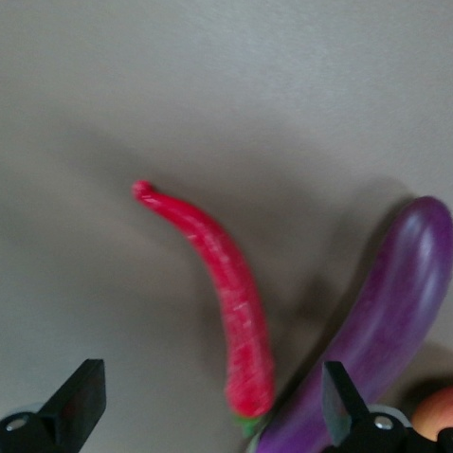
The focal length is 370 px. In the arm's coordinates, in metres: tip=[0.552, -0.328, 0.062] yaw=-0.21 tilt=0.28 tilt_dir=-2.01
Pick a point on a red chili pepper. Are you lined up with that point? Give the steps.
Red chili pepper: pixel (250, 386)
Going straight down, the gripper lands at: (225, 308)
Gap right in the picture ≈ 0.014 m
Gap up in the picture ≈ -0.051 m
Picture right, in the arm's axes = (cos(yaw), sin(yaw)) = (cos(-0.21), sin(-0.21)) = (0.978, -0.208)
Picture up, in the arm's axes = (-sin(yaw), cos(yaw)) = (0.208, 0.978)
Move = gap right × picture right + gap up × picture up = 0.014 × (0.978, -0.208) + (-0.051) × (0.208, 0.978) = (0.003, -0.053) m
Target = tip + move = (0.552, -0.328) + (0.003, -0.053) = (0.555, -0.381) m
Length of the move = √(0.003² + (-0.053)²) = 0.053 m
Lined up (within 0.02 m)? 0.053 ≥ 0.02, so no
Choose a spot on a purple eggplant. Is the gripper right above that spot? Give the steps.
Purple eggplant: pixel (381, 335)
Going straight down, the gripper lands at: (225, 308)
Gap right in the picture ≈ 0.084 m
Gap up in the picture ≈ -0.006 m
Picture right, in the arm's axes = (cos(yaw), sin(yaw)) = (cos(-0.21), sin(-0.21)) = (0.978, -0.208)
Picture up, in the arm's axes = (-sin(yaw), cos(yaw)) = (0.208, 0.978)
Move = gap right × picture right + gap up × picture up = 0.084 × (0.978, -0.208) + (-0.006) × (0.208, 0.978) = (0.081, -0.023) m
Target = tip + move = (0.552, -0.328) + (0.081, -0.023) = (0.633, -0.351) m
Length of the move = √(0.081² + (-0.023)²) = 0.084 m
Lined up (within 0.02 m)? 0.084 ≥ 0.02, so no
